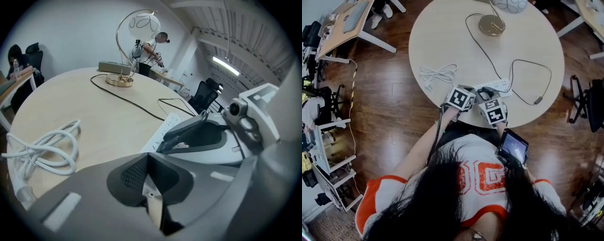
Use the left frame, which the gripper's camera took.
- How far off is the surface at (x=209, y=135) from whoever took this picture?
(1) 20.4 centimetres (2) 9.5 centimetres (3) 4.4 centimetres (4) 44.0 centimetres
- 2
